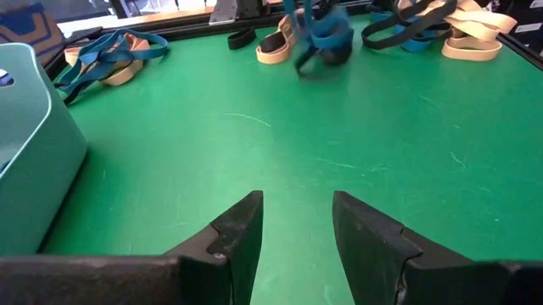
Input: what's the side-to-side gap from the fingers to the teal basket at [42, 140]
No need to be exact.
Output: 22 cm to the left to line up with the teal basket at [42, 140].
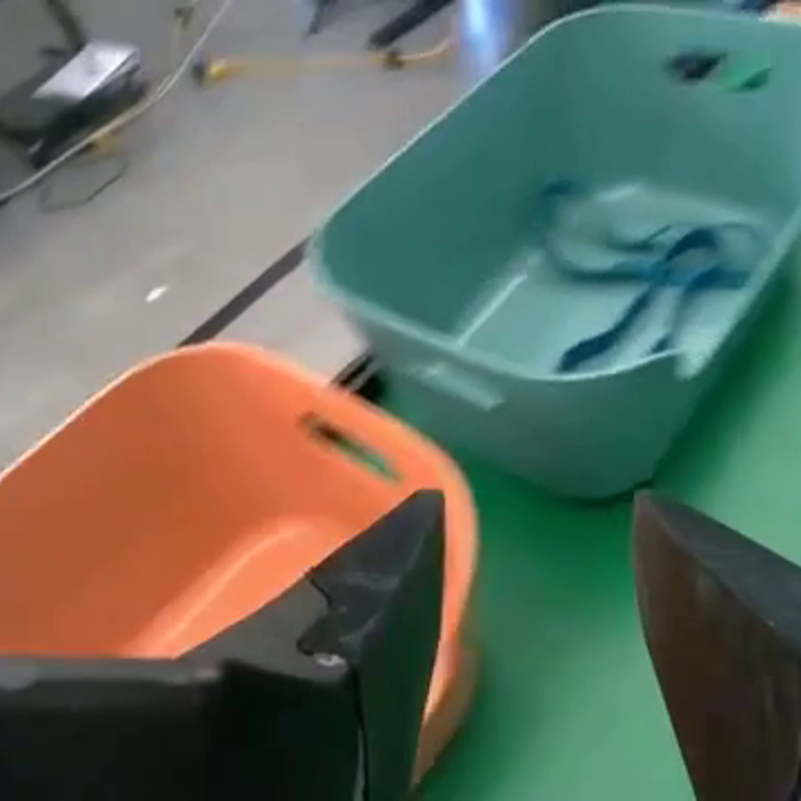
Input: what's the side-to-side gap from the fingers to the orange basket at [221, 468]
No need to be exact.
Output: 13 cm to the left to line up with the orange basket at [221, 468].
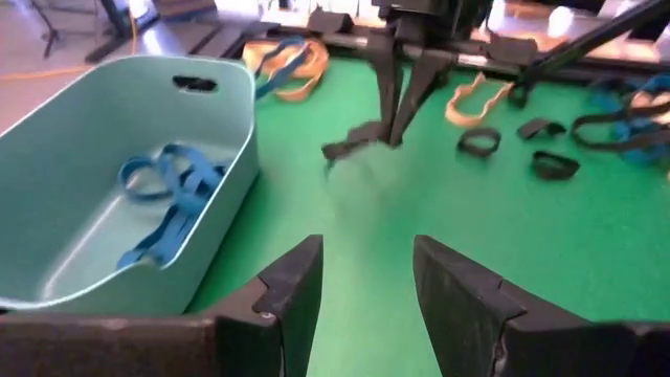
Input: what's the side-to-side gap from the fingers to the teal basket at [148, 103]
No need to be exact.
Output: 24 cm to the left to line up with the teal basket at [148, 103].
